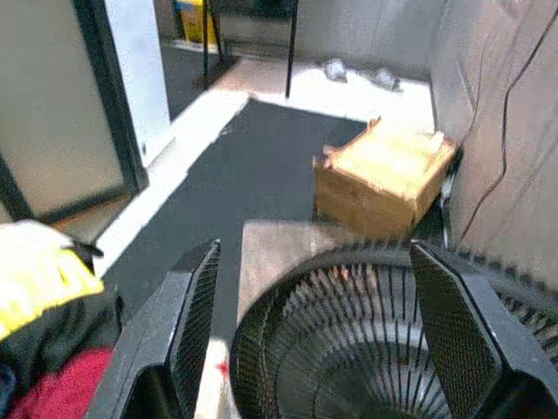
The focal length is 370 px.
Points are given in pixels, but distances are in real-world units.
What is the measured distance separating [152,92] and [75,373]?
0.914m

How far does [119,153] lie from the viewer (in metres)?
0.996

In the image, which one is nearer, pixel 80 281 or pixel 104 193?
pixel 80 281

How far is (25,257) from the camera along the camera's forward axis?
31.1 centimetres

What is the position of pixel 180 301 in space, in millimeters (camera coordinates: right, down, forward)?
(-21, 19, 78)

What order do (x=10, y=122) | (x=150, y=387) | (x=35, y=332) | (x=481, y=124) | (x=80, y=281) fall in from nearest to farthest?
1. (x=150, y=387)
2. (x=35, y=332)
3. (x=80, y=281)
4. (x=10, y=122)
5. (x=481, y=124)

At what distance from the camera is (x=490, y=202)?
77.9cm

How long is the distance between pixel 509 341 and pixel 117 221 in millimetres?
1065

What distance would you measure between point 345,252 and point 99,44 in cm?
82.3

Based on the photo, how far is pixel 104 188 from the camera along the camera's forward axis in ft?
3.358

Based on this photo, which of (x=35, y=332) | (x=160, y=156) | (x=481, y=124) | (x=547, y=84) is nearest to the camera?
(x=35, y=332)

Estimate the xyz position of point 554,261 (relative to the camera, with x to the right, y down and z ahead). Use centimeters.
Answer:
(39.6, 7.5, 52.6)

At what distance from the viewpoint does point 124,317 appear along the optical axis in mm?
306

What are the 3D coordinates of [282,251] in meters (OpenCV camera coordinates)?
(0.009, 0.109, 0.966)

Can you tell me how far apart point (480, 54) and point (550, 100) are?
19.72 inches

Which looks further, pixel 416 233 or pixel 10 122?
pixel 416 233

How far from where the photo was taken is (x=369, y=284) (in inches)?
11.04

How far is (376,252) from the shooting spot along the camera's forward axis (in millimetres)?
269

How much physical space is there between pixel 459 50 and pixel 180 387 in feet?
4.882

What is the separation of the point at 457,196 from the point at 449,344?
100.5 centimetres

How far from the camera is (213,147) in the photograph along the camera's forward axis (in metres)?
1.271

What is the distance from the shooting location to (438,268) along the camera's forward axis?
9.3 centimetres

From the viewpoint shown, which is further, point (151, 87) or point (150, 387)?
point (151, 87)
